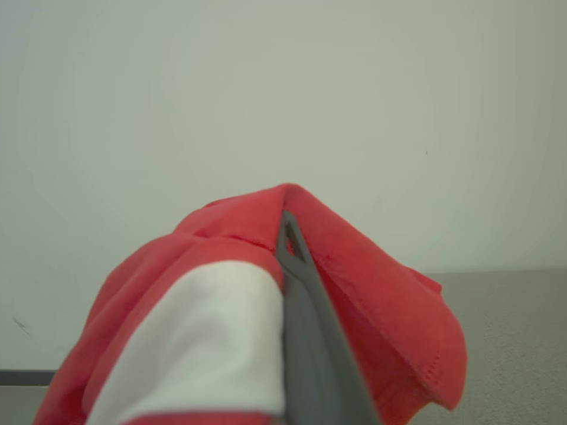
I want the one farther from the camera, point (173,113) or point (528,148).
point (528,148)
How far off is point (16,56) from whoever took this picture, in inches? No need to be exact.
16
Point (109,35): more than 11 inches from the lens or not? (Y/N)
Y
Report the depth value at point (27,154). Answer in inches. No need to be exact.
18
